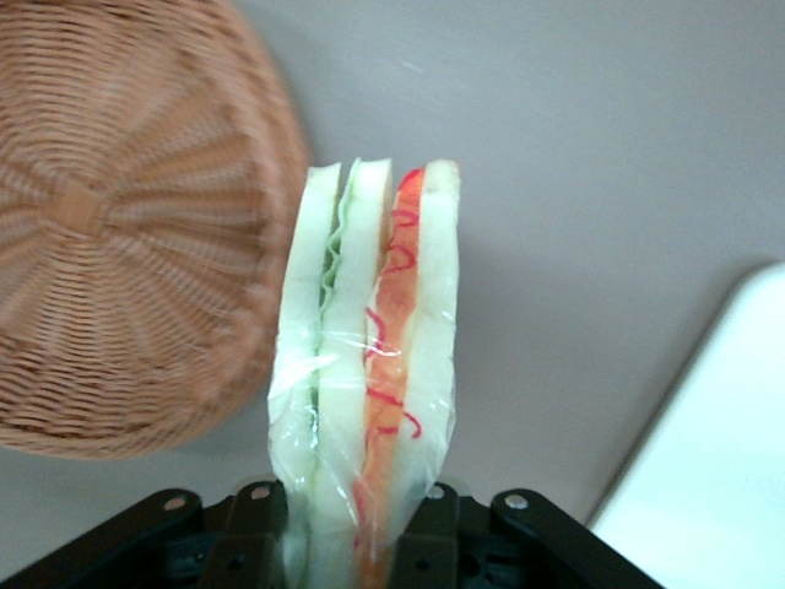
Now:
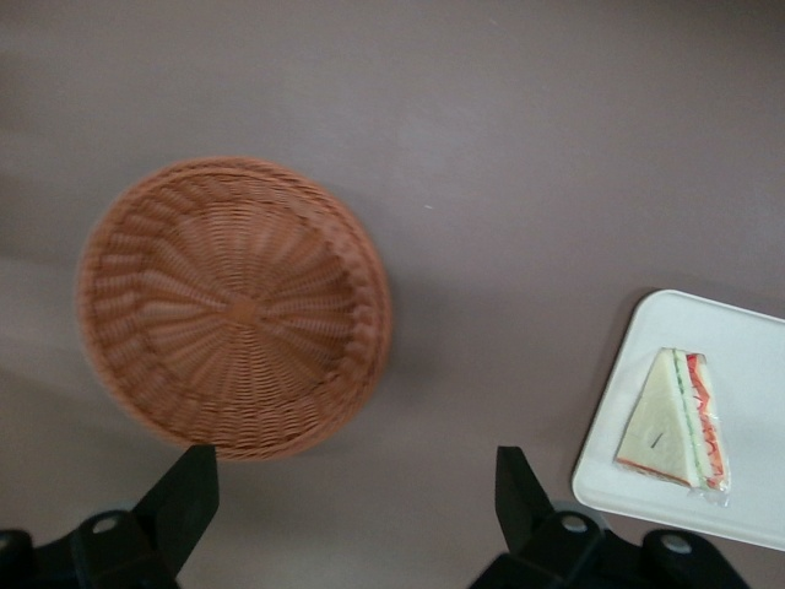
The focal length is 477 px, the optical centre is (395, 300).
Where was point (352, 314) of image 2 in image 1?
[261, 239]
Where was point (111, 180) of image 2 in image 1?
out of view
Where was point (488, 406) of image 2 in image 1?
[471, 414]
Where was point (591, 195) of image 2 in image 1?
[702, 78]
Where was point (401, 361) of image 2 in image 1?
hidden
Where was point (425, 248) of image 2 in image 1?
[397, 140]
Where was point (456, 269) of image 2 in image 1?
hidden
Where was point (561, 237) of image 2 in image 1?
[633, 149]
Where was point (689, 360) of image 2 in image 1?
out of view
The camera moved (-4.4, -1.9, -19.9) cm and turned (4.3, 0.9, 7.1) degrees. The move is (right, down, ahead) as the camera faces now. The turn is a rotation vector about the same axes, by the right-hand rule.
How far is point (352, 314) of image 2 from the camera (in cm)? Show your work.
In image 1: (261, 239)
Lens distortion: small
Corrected for the turn = (261, 239) rotated by (-4.3, -0.9, -7.1) degrees = (249, 292)
Parallax in x = 249 − 352 = -103 px
Pixels from centre = 249 − 395 = -146 px
Depth = (focal length × move right − pixels from centre × move ahead) ÷ parallax = (477 × (-4.4) − (-146) × (-19.9)) ÷ (-103) = (-2098.8 − 2905.4) ÷ (-103) = -5004.2 ÷ (-103) = 48.6 cm
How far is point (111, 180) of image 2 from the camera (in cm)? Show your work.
In image 1: out of view, so can't triangulate
Depth ≈ 46.5 cm
